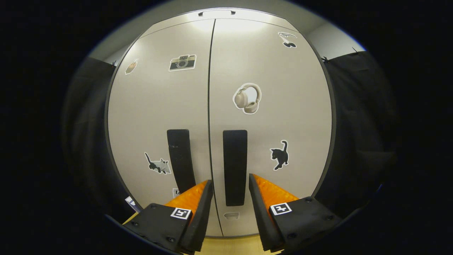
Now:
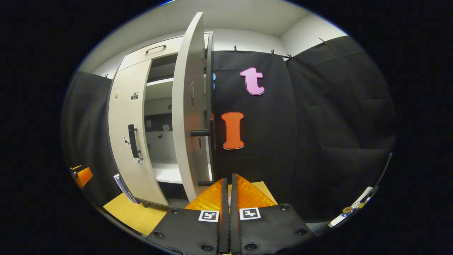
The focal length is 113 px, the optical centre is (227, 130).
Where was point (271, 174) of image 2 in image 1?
hidden
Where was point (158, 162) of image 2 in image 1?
hidden
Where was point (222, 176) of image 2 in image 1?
hidden
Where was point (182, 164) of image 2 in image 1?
moved
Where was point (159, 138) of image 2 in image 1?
hidden
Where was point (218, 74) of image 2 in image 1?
hidden
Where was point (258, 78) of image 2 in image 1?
hidden
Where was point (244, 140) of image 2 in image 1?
hidden
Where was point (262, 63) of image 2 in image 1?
hidden
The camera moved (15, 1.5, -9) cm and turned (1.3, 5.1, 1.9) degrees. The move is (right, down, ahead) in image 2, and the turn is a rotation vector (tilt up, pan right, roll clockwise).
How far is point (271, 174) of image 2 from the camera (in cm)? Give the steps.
Match in image 1: hidden, so can't triangulate
Depth by eye ≈ 52.5 cm
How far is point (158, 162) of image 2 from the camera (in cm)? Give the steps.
Match in image 1: hidden, so can't triangulate
Depth by eye ≈ 38.9 cm
